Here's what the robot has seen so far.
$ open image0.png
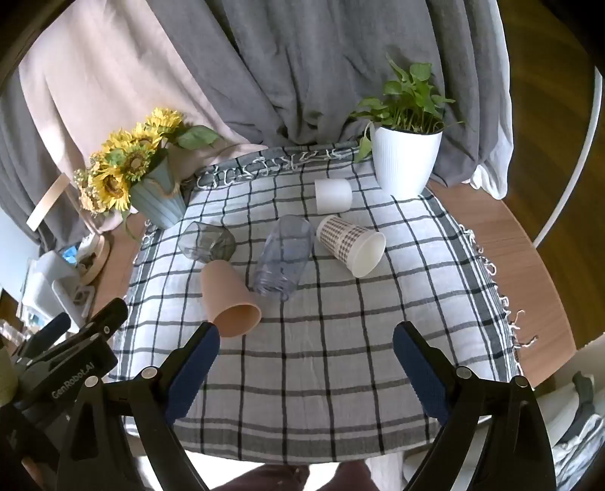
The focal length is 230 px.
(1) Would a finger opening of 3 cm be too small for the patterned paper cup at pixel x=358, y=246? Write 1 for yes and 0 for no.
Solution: 1
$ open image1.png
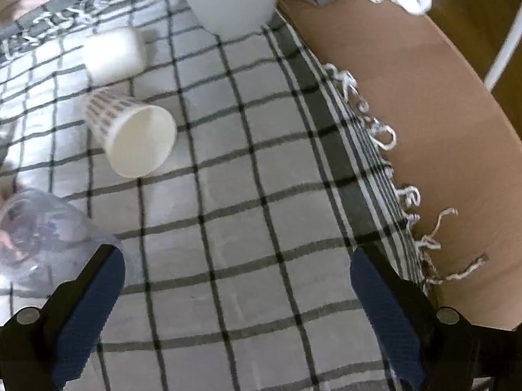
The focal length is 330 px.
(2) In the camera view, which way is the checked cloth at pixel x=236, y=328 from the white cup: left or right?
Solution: Right
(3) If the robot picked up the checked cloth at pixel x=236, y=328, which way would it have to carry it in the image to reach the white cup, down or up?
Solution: Up
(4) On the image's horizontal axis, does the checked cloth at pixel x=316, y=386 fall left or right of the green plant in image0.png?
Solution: Left
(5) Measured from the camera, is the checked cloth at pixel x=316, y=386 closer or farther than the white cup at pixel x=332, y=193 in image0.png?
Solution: Closer
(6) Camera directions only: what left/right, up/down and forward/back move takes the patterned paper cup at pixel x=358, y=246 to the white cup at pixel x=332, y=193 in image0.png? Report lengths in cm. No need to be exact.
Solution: Left: 2 cm; up: 10 cm; forward: 9 cm
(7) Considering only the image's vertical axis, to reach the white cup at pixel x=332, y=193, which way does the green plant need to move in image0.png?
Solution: Down
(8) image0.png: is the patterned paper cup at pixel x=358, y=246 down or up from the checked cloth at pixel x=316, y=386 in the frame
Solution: Up
